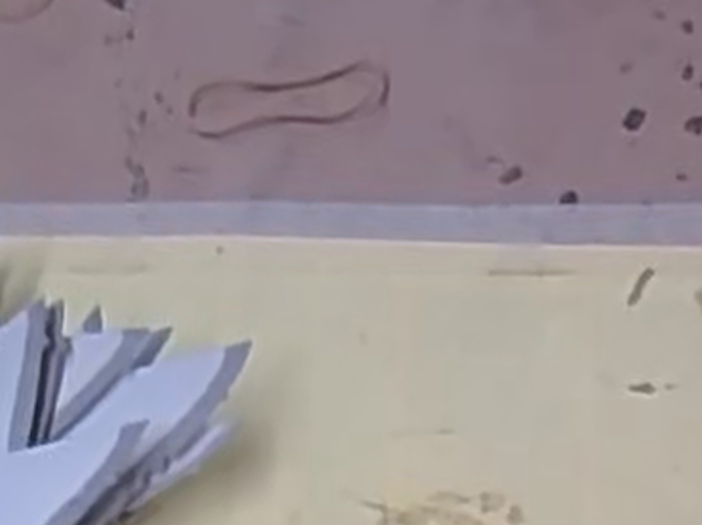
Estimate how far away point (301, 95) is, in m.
0.43
